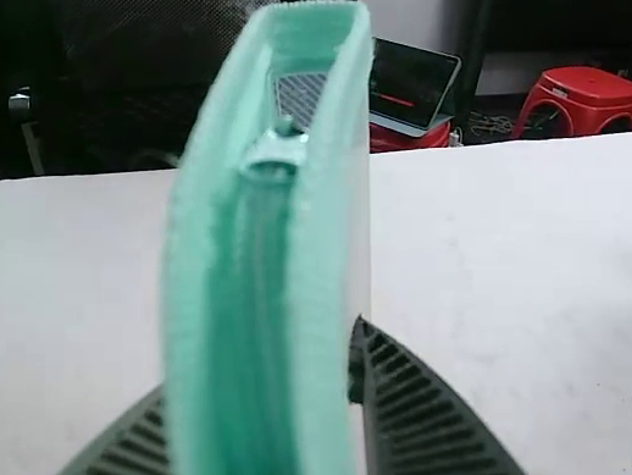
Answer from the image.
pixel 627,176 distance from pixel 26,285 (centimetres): 52.4
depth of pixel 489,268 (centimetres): 40.5
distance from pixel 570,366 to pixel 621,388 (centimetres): 2.8
